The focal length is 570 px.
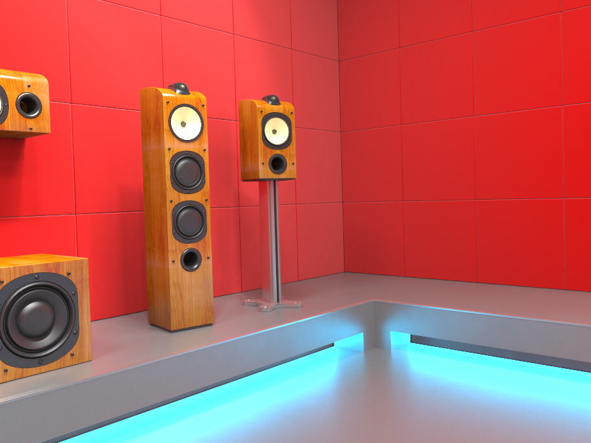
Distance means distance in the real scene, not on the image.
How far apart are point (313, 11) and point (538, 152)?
1.74 meters

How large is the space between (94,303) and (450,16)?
261 centimetres

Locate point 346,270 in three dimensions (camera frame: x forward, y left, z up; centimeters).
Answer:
(409, -37, -35)

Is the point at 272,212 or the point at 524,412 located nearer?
the point at 524,412

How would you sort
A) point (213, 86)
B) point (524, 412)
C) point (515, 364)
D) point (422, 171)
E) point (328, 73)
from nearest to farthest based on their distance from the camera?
point (524, 412) < point (515, 364) < point (213, 86) < point (422, 171) < point (328, 73)

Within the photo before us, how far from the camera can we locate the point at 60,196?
2.55 meters

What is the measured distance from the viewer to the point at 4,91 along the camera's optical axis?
215 centimetres

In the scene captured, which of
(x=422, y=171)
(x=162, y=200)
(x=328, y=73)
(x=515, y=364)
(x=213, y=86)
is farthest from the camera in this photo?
(x=328, y=73)

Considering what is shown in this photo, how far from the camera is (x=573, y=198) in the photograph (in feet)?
10.0

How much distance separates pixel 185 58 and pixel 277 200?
94 cm

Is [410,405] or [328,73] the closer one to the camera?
[410,405]

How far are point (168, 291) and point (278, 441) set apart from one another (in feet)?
2.65

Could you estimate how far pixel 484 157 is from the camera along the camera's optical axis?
11.0ft

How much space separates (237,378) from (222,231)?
0.96 metres

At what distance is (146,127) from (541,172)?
2.13 meters

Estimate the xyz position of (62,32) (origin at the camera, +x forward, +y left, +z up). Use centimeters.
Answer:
(254, 104, 84)

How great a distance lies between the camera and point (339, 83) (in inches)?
159

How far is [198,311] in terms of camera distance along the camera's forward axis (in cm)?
246

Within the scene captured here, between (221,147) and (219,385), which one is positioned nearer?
(219,385)

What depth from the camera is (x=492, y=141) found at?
3.33 metres

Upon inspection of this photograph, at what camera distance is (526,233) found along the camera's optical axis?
127 inches

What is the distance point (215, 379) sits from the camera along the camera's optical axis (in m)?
2.19

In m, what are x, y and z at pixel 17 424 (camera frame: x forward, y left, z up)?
(1.65, 0.79, -0.58)
